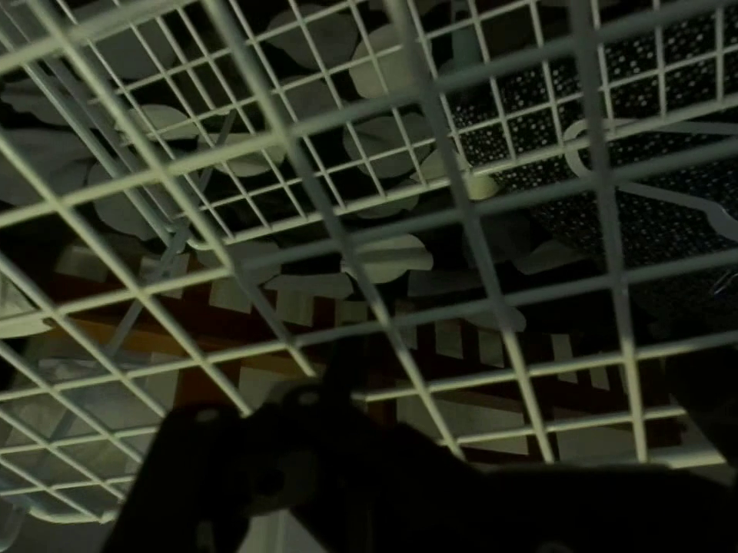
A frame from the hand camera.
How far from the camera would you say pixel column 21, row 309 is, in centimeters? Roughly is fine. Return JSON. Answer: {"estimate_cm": 70}
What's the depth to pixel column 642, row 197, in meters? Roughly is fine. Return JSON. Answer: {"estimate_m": 0.53}
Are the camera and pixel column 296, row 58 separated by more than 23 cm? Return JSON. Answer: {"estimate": true}
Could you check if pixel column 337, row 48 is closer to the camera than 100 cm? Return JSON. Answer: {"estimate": true}
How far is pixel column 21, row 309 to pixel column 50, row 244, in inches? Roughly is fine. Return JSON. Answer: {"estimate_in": 4}
